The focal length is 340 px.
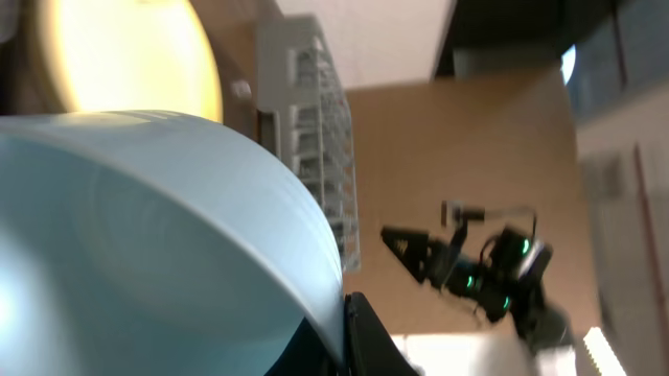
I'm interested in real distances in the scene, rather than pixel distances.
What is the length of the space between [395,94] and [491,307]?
31.40 inches

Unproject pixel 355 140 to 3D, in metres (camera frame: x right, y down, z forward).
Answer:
(0.061, -0.159, 1.121)

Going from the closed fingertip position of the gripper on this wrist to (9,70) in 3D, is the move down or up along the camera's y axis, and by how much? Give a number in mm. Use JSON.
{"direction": "up", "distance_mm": 97}

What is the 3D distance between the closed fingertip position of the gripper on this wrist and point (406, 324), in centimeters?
107.1

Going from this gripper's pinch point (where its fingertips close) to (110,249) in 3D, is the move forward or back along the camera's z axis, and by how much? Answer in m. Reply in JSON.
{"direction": "forward", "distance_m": 0.024}

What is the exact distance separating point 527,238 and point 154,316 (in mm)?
474

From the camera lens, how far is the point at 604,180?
2553 millimetres

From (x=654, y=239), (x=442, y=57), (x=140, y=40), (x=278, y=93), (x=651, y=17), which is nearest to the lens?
(x=140, y=40)

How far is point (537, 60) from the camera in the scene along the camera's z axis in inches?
41.81

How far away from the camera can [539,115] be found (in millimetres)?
1054

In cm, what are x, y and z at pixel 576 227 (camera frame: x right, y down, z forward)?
(72.3, 11.6, 101.6)

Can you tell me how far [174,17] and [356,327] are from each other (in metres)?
0.334

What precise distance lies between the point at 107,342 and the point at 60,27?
18.4cm

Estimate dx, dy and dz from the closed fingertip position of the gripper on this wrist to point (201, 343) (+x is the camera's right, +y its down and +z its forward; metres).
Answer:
(-0.052, 0.026, 0.036)

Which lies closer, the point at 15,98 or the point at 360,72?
the point at 15,98

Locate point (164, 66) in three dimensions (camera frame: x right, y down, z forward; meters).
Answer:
(-0.157, -0.111, 0.306)

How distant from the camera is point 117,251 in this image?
4.76 inches

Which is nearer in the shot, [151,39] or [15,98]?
[15,98]

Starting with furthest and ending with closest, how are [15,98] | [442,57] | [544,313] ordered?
[442,57] > [544,313] > [15,98]

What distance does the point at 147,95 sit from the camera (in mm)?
282

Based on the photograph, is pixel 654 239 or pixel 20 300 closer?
pixel 20 300

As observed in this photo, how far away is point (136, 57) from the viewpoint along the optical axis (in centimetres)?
27.0

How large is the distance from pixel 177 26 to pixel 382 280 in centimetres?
93.2

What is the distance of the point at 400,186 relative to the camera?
1.093 m

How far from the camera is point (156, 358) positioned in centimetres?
12.4

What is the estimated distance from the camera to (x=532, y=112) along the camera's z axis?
1.057m

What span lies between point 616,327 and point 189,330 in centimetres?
325.7
